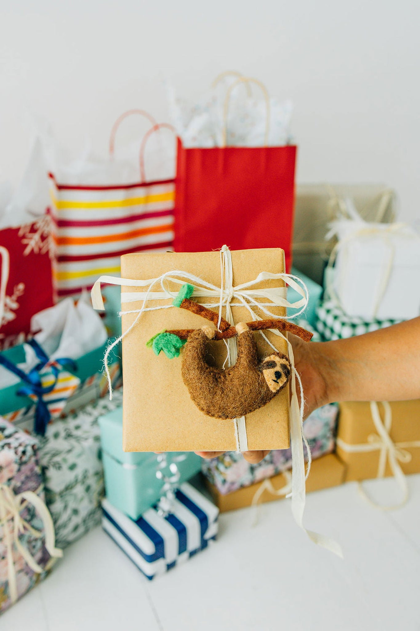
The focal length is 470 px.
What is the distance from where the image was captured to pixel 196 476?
1.21 metres

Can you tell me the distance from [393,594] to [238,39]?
1425 mm

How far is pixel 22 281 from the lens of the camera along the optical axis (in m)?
1.01

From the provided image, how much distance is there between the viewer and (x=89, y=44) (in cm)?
117

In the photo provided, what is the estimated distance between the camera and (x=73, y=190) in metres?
1.05

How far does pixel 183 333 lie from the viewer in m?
0.53

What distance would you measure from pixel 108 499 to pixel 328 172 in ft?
4.19

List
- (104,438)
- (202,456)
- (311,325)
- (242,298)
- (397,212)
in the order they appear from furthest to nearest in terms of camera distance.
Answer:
(397,212), (311,325), (104,438), (202,456), (242,298)

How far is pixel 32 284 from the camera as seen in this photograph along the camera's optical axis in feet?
3.38

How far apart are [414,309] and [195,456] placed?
0.66 metres

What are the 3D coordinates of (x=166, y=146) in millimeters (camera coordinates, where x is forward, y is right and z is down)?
(1167, -107, -418)

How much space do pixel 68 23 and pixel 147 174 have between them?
0.40 meters

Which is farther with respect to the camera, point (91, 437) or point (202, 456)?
point (91, 437)

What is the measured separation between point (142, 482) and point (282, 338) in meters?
0.56

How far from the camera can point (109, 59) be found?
121cm

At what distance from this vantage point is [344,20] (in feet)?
4.87

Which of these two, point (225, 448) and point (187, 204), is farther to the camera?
point (187, 204)

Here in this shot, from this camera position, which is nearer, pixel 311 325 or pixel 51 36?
pixel 51 36

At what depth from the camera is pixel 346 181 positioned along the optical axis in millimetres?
1700

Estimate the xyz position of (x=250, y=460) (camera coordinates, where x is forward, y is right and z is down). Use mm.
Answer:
(658, 56, 201)

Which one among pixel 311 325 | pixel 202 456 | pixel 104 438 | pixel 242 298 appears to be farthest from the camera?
pixel 311 325

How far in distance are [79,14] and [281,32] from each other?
1.97ft

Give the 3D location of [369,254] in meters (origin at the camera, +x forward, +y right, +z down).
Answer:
(1.16, 0.39, -0.15)
